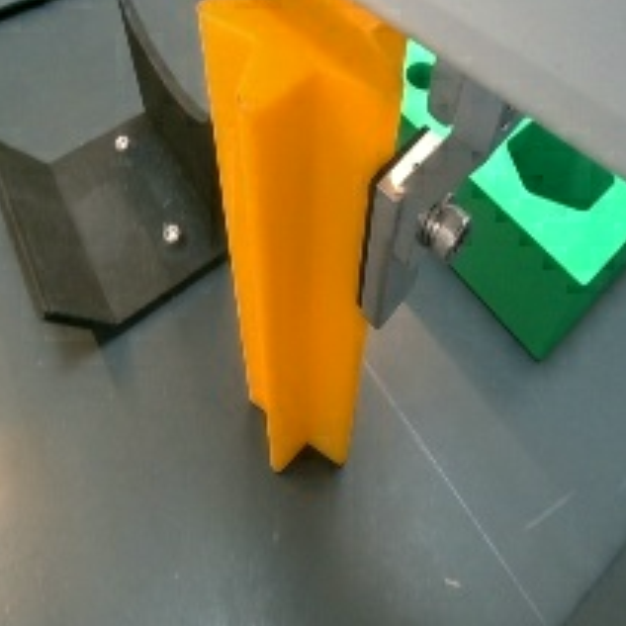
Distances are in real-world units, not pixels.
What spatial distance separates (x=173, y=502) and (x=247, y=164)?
13.9 cm

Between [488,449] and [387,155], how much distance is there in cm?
14.6

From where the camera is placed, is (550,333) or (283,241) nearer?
(283,241)

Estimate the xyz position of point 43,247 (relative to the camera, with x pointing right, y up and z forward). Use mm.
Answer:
(-142, 26, 237)

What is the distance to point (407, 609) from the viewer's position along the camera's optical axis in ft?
0.629

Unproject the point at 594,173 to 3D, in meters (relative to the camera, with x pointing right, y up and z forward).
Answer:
(0.150, 0.056, 0.250)

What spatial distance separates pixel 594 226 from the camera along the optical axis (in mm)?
220

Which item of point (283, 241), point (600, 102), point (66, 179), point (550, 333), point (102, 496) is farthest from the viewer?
point (66, 179)

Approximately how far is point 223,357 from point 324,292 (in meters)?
0.104

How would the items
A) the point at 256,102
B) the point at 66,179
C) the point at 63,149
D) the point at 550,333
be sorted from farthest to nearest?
the point at 63,149
the point at 66,179
the point at 550,333
the point at 256,102

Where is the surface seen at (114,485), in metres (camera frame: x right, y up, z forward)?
(-0.093, -0.060, 0.212)

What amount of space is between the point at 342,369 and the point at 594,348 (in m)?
0.157

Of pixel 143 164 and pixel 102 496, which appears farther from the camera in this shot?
pixel 143 164

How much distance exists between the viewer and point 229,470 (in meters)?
0.216

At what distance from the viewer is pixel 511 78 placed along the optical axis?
6.9 centimetres

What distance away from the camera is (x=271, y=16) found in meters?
0.117

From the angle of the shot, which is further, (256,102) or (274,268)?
(274,268)

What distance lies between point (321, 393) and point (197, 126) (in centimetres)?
12.2

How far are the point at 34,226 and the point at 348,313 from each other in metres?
0.188

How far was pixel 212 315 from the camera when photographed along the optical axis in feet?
0.834

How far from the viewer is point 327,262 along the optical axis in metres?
0.147

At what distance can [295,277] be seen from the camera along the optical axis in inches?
5.83

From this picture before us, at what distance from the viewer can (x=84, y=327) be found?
23.0 centimetres
